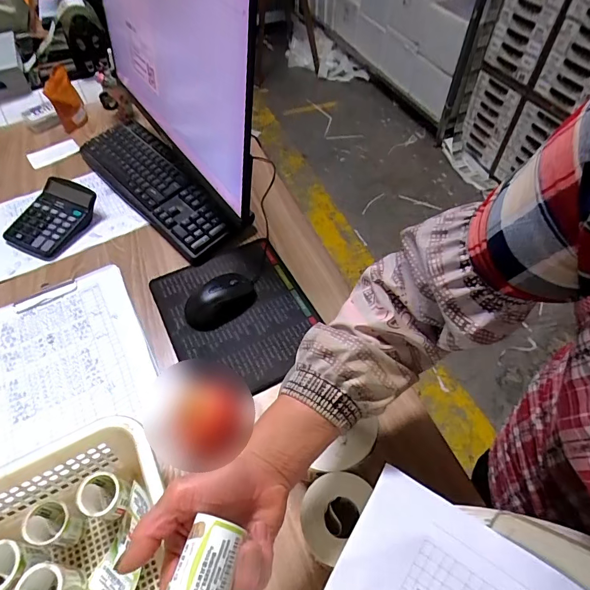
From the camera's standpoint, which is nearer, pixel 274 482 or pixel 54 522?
pixel 274 482

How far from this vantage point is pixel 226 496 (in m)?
0.282

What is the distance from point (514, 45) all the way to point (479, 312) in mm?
2225

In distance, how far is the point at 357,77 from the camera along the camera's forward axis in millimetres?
2525

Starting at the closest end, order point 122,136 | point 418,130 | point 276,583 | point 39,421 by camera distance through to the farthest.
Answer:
point 276,583 → point 39,421 → point 122,136 → point 418,130

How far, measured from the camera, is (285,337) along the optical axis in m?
0.573

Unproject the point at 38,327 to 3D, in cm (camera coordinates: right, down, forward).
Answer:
(-37.9, 4.8, 58.8)

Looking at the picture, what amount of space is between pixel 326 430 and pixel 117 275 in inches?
18.56

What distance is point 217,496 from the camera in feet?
0.920

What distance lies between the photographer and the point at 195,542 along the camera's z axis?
0.259m

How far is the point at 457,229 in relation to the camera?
11.60 inches

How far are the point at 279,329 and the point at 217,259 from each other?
162 millimetres

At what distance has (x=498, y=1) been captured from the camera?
1.938 meters

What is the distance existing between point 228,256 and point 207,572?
1.532 feet

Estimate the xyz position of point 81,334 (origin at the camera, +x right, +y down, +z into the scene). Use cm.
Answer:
(-31.2, 5.7, 58.0)

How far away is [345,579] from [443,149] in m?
2.117

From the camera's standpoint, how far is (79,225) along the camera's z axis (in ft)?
2.279

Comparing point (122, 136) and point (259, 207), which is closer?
point (259, 207)

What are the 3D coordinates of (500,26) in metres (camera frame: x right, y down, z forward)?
(0.973, -1.271, 1.882)

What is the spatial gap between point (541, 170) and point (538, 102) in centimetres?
171.8

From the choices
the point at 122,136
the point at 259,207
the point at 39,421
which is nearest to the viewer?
the point at 39,421

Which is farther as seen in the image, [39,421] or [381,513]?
[39,421]

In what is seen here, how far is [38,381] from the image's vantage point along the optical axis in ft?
1.766
